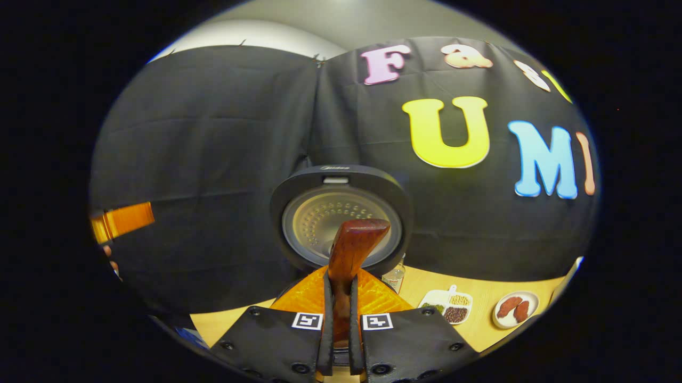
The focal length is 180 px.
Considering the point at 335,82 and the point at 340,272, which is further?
the point at 335,82

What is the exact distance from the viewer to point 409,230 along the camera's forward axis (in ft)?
0.846

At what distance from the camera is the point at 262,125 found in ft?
2.570

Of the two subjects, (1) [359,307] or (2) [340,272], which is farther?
(2) [340,272]

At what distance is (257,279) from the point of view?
2.396 feet

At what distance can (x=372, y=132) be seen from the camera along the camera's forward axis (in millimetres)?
750

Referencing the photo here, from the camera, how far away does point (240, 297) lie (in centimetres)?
63.5

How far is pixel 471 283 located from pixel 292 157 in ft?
3.562

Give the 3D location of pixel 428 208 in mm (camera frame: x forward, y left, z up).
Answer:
(615, -342, -62)

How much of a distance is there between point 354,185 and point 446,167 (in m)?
0.519

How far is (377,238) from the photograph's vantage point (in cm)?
9.4

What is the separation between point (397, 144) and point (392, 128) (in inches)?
3.68

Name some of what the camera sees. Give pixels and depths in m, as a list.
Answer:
- wooden spoon (349,255): 0.096 m
- open rice cooker (341,213): 0.272 m

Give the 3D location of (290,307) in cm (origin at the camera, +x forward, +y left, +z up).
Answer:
(7.4, 3.0, -7.3)

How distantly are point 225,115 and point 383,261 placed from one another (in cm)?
96.2

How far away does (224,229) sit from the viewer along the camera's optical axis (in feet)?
2.130

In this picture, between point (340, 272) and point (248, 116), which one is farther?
point (248, 116)

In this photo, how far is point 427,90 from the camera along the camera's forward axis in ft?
1.869
